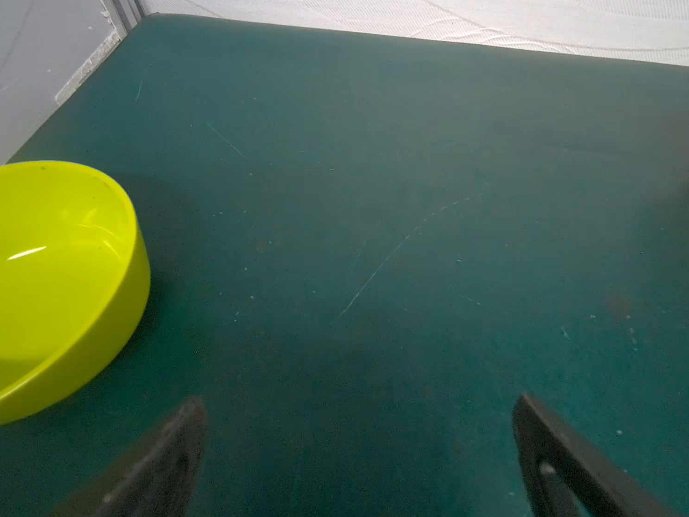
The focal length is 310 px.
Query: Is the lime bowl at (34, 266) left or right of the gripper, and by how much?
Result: left: 18.3 centimetres
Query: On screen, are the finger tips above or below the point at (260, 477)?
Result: above
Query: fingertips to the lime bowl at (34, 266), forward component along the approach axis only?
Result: 8.9 centimetres
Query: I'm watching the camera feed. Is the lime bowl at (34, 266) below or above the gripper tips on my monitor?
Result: above
